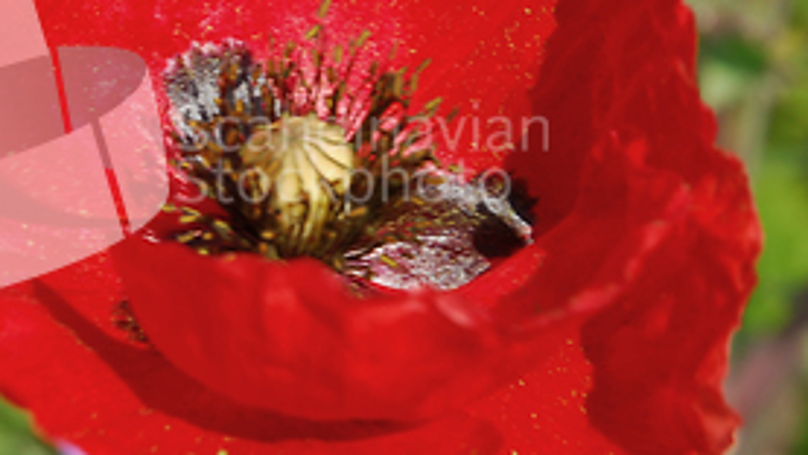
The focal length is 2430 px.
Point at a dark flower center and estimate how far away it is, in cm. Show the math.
Position in the image: (331, 167)
Endpoints: (167, 94), (517, 249)
Size in pixels = √((517 − 167)² + (249 − 94)²) = 383 px
Physical size ≈ 2.7 cm
Distance from the camera = focal length × physical size ÷ size in pixels = 2430 × 2.7 ÷ 383 = 17.1 cm
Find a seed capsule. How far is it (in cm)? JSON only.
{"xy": [296, 179], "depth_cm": 16.8}
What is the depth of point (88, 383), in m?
0.145
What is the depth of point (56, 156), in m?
0.163
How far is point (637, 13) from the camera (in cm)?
15.0
